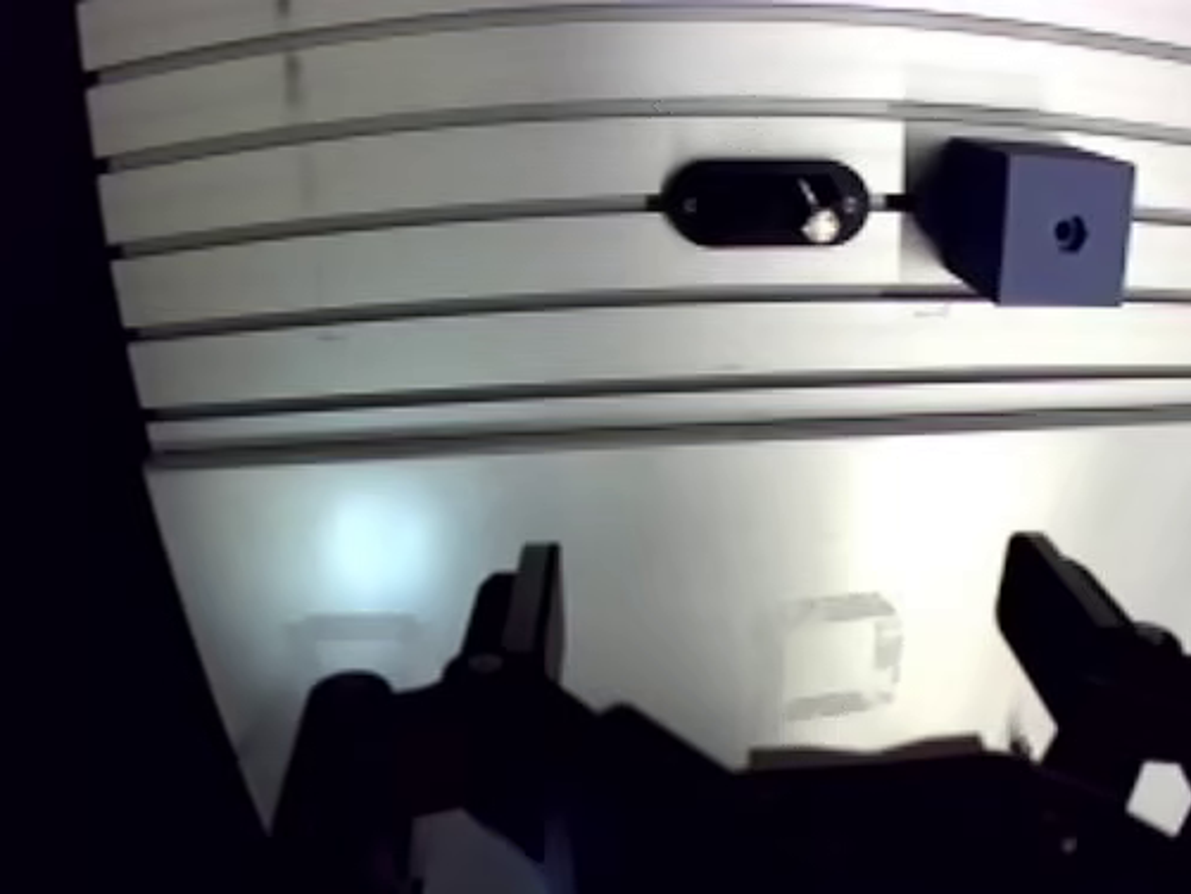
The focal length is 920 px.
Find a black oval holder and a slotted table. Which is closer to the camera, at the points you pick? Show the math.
Black oval holder: pixel (766, 205), depth: about 44.0 cm
Slotted table: pixel (576, 357), depth: about 48.8 cm
Depths: 44.0 < 48.8
Closer to the camera: black oval holder
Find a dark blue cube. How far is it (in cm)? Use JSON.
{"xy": [1035, 219], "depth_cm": 39.3}
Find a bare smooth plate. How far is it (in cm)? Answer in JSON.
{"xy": [647, 545], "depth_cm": 52.7}
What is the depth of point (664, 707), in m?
0.58
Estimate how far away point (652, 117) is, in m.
0.43
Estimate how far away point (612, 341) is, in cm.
48.5
